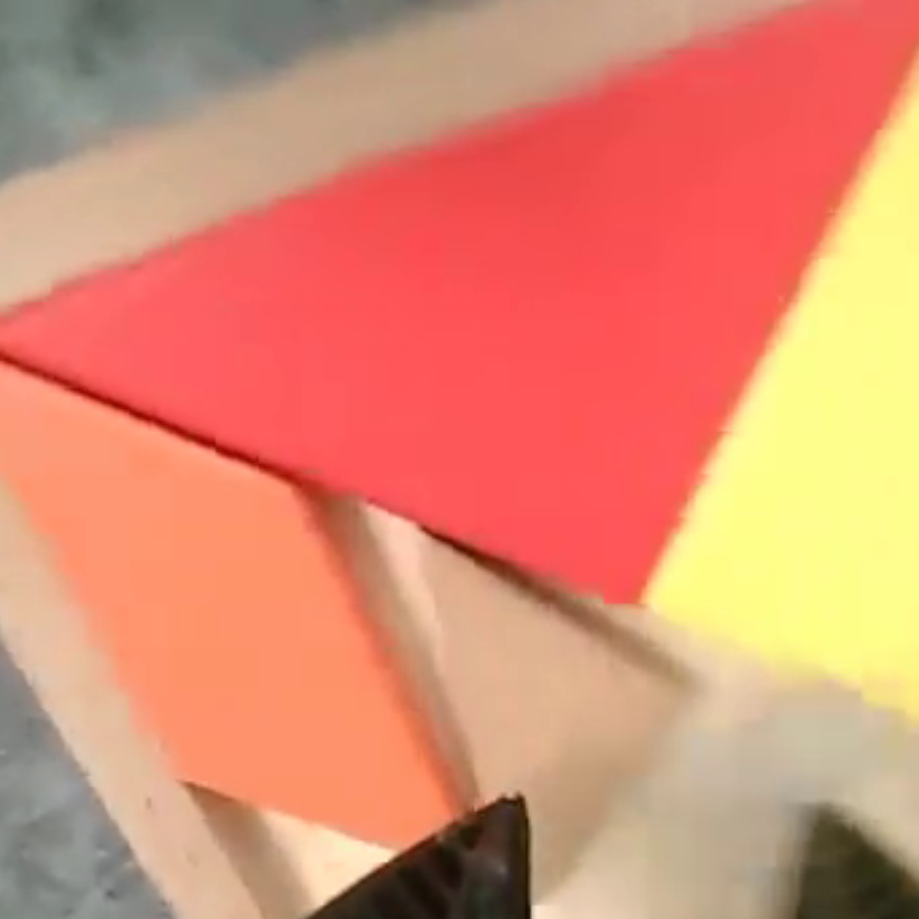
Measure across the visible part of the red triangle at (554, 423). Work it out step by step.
Real size ≈ 4.6 cm
Edge pixels: (449, 142), (620, 599)
Apparent size = √((620 − 449)² + (599 − 142)²) = 488 px
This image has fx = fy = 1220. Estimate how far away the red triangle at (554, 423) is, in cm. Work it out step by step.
Distance = focal length × real size ÷ apparent size = 1220 × 4.6 ÷ 488 = 11.5 cm
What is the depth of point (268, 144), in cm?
11.0
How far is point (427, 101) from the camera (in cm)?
10.9
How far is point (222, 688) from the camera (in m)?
0.128
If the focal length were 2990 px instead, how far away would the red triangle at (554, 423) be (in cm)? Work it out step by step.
Distance = focal length × real size ÷ apparent size = 2990 × 4.6 ÷ 488 = 28.2 cm
